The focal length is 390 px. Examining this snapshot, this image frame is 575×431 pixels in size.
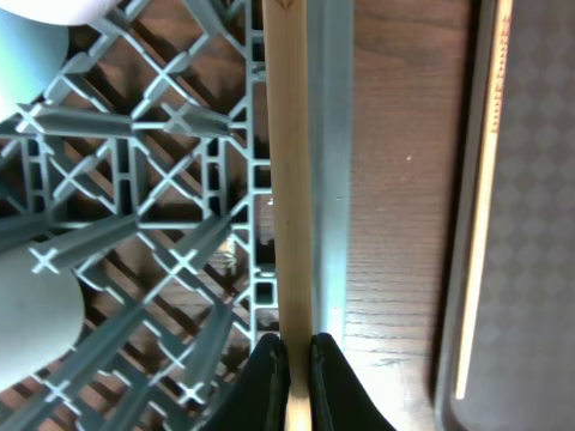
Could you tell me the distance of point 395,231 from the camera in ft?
0.772

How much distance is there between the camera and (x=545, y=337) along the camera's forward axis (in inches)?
9.71

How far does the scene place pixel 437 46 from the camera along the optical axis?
0.711 ft

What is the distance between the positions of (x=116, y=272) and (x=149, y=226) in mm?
46

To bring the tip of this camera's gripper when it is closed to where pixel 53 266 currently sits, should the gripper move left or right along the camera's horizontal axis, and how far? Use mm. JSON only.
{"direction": "left", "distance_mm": 87}

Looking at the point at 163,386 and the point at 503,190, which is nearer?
the point at 503,190

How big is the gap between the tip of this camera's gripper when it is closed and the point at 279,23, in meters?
0.073

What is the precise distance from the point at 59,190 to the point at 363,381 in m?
0.216

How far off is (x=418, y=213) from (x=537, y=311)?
10.2 cm

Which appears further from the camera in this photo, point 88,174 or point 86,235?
point 88,174

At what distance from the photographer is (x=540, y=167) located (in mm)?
228

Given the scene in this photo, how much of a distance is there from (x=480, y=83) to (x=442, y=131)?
0.108ft

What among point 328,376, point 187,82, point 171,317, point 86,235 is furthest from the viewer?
point 171,317

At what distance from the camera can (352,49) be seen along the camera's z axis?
21.7 centimetres

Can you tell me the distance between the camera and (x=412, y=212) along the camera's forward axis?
0.233m

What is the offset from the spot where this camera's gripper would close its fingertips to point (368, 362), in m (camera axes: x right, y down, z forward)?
(0.052, 0.061, 0.155)

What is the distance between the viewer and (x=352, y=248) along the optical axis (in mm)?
237

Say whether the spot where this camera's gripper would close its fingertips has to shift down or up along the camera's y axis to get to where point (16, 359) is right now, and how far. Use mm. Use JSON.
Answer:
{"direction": "down", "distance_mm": 31}

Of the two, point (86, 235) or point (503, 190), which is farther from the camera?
point (503, 190)

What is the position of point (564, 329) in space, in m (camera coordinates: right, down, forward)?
(0.178, 0.074, 0.246)

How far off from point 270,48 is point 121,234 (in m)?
0.157

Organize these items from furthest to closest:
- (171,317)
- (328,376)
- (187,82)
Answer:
(171,317)
(187,82)
(328,376)

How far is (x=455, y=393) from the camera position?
253mm

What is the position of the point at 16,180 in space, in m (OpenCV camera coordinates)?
(-0.155, -0.020, 0.222)

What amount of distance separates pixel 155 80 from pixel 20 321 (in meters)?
0.131

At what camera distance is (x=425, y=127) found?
22.5 centimetres

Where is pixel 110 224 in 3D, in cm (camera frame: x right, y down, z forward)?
(-8.7, 0.4, 19.3)
